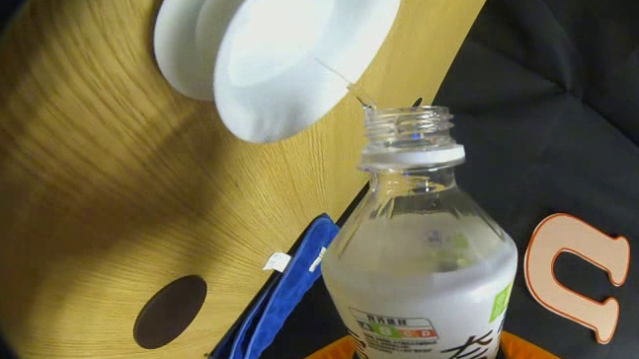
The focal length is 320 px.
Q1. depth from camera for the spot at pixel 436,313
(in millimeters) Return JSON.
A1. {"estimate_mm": 68}

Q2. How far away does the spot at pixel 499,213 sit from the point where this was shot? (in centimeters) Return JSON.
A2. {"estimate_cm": 57.0}

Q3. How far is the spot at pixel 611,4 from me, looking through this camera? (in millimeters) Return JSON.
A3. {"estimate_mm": 399}

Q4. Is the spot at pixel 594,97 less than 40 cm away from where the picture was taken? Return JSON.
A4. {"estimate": false}

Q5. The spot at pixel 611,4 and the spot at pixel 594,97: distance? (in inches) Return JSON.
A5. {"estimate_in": 12.9}

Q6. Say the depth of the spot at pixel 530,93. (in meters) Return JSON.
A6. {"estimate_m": 0.693}

